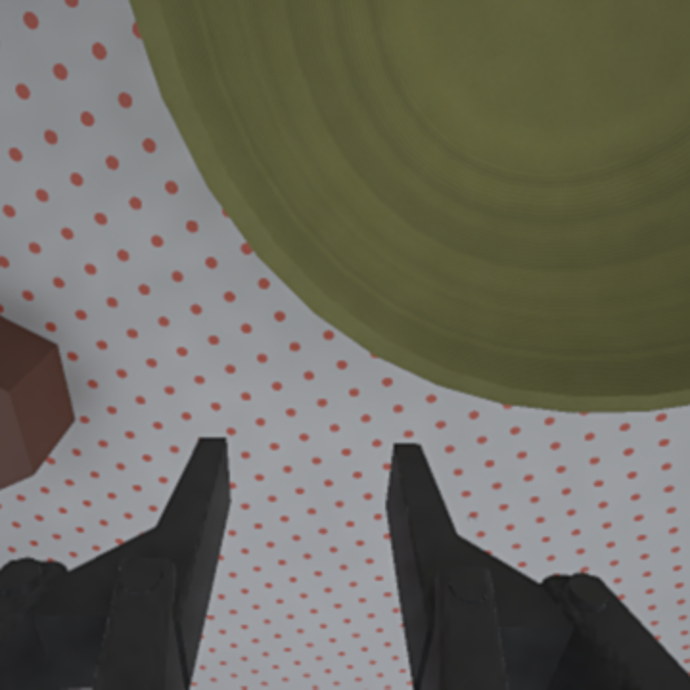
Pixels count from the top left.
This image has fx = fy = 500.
How far forward must the end effector still travel before its fingertips come level with the surface at 211,229, in centimeters? Answer in JSON.

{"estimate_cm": 3.1}

How far forward must the end effector still travel before its fingertips come level with the surface at 526,98, in centimeters? Answer in JSON.

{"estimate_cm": 2.5}

In this wrist-cam shot, is the surface at 211,229 right of the fingers? Answer in JSON.

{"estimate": false}

Relative to the gripper's current aim, how far over and up or down is the surface at 526,98, in centimeters? Answer in JSON. Positive means right and down.

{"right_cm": 3.8, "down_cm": -6.3}

